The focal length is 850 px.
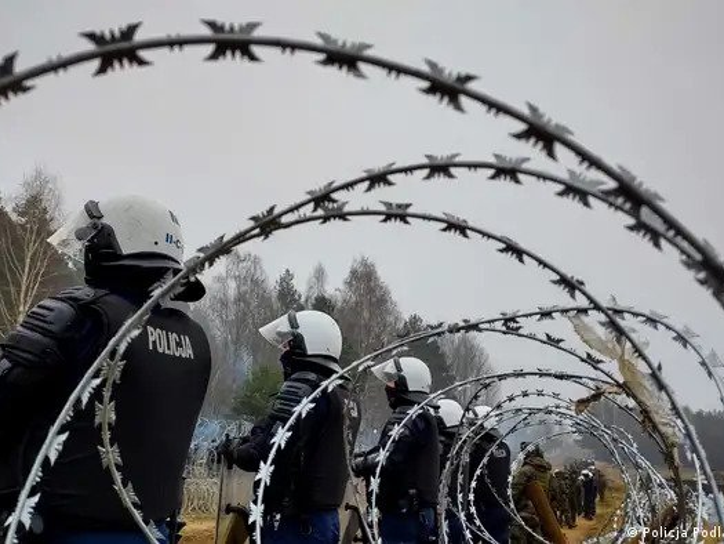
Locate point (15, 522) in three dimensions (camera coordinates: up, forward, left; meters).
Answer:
(-0.76, 2.58, 1.06)

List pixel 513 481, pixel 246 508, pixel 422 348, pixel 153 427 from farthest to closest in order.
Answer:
pixel 422 348
pixel 513 481
pixel 246 508
pixel 153 427

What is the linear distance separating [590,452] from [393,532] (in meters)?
30.1

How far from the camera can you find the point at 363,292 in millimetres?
45362

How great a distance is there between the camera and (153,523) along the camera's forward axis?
3.81 metres

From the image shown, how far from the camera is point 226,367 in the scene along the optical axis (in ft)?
144

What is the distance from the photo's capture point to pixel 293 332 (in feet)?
22.5

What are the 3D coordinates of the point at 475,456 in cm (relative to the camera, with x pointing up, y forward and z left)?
(-241, 1122, -148)

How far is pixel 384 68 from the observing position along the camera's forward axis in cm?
174

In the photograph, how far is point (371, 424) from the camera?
1548 inches

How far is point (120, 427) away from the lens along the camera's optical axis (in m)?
3.59

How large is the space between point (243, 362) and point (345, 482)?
37634mm

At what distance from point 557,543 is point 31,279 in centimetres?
1967

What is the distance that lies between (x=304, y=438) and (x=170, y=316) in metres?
2.33

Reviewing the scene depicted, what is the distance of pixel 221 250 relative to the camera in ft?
9.19

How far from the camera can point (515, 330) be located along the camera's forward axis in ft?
15.2

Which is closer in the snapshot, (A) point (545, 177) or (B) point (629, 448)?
(A) point (545, 177)

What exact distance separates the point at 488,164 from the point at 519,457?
32.5 ft

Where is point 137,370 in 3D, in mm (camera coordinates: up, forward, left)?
(-427, 3673, 974)

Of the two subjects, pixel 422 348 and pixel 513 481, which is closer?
pixel 513 481

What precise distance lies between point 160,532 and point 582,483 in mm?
30624

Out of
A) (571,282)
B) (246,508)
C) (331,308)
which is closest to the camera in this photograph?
(571,282)

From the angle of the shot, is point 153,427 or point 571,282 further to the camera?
point 153,427
